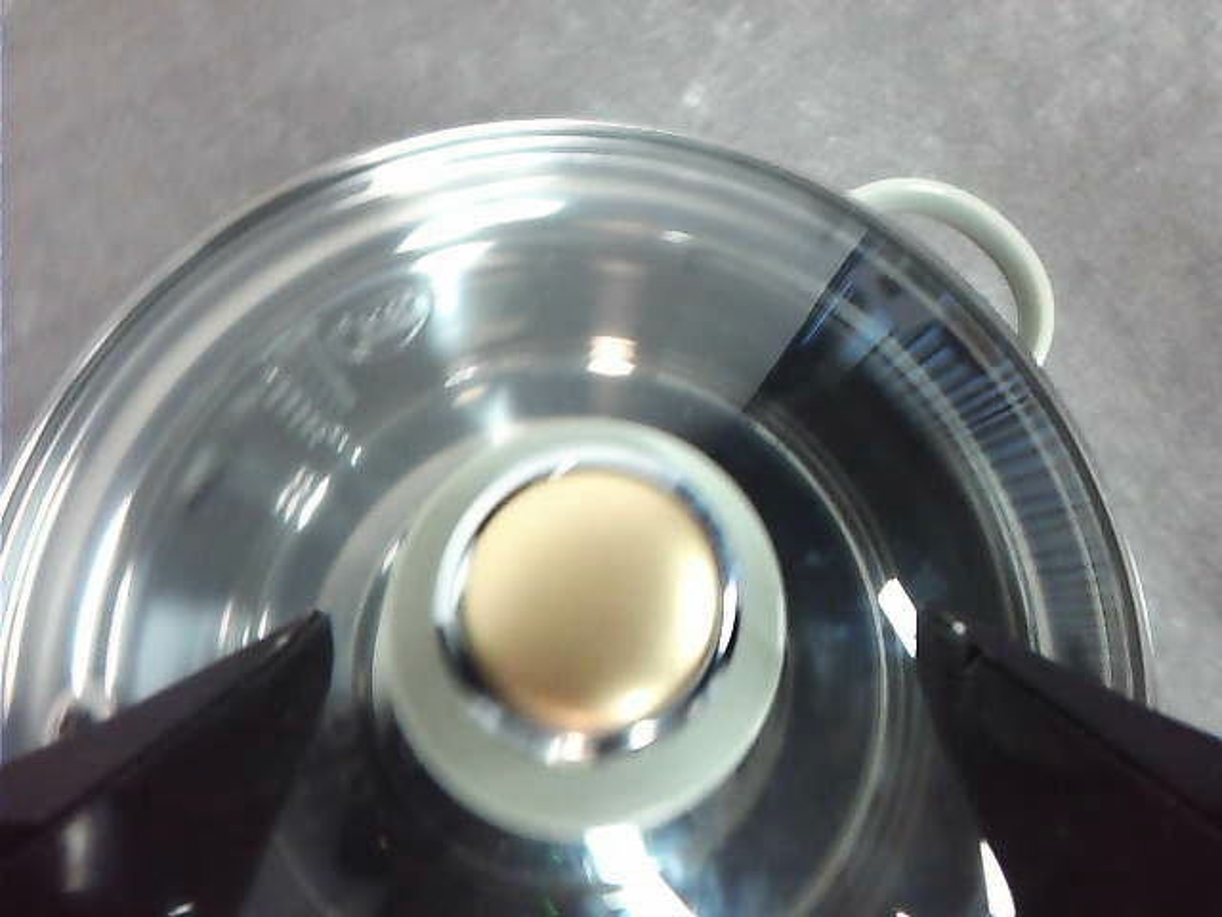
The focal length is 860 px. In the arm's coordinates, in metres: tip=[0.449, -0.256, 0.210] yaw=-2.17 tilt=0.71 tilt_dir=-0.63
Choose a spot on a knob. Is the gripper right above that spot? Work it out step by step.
Knob: pixel (594, 652)
Where the gripper would land: (624, 634)
Error right in the picture ≈ -0.004 m
Error up in the picture ≈ -0.003 m
Picture right, in the arm's axes = (cos(yaw), sin(yaw)) = (cos(-2.17), sin(-2.17)) = (-0.564, -0.826)
Picture up, in the arm's axes = (-sin(yaw), cos(yaw)) = (0.826, -0.564)
Move = error right · picture right + error up · picture up = -0.004 · (-0.564, -0.826) + (-0.003) · (0.826, -0.564) = (0.000, 0.005) m
Goal = tip + move = (0.449, -0.256) + (0.000, 0.005) = (0.449, -0.251) m
Length of the move = √(0.000² + 0.005²) = 0.005 m
Lined up (within 0.02 m)? 0.005 < 0.02, so yes
